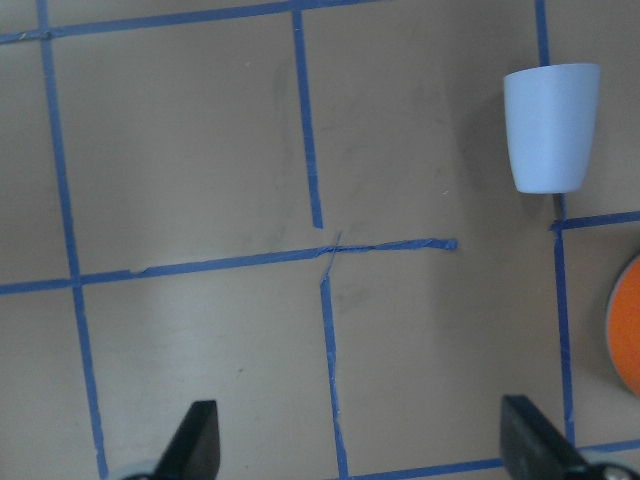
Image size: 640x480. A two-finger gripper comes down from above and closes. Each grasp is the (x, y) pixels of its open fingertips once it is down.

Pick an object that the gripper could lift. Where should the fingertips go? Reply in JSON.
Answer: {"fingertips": [[500, 128], [597, 121]]}

